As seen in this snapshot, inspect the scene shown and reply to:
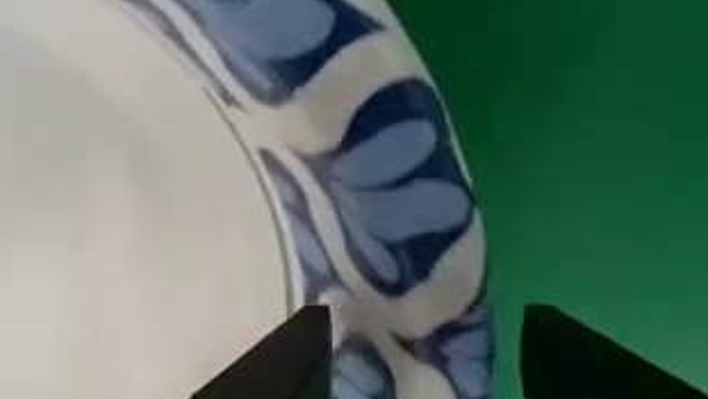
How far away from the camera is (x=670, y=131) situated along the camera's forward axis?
13.9cm

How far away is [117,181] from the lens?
12.2 centimetres

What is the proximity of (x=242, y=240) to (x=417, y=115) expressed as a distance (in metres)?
0.048

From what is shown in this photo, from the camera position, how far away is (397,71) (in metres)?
0.086

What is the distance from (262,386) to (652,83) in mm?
95

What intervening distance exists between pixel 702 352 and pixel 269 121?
4.47 inches

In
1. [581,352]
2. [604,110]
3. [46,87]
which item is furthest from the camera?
[604,110]

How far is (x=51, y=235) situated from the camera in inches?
4.98

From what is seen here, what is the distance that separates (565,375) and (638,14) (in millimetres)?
74

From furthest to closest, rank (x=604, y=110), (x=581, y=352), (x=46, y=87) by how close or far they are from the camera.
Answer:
(x=604, y=110) → (x=46, y=87) → (x=581, y=352)

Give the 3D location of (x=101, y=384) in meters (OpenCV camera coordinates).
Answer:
(-0.046, 0.034, 0.137)

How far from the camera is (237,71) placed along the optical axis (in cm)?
9.2

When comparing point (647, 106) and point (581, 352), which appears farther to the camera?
point (647, 106)

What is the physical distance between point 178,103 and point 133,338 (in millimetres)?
45

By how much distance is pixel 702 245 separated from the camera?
5.84 inches

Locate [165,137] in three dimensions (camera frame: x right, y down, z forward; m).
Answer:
(-0.030, -0.010, 0.119)

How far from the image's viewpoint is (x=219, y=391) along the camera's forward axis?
0.257 ft

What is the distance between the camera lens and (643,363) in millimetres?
82

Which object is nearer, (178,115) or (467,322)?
(467,322)

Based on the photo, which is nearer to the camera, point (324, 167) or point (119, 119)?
point (324, 167)

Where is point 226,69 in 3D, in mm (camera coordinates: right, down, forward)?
(-16, -16, 95)

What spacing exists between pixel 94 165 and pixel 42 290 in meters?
0.026

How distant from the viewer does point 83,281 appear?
0.129m
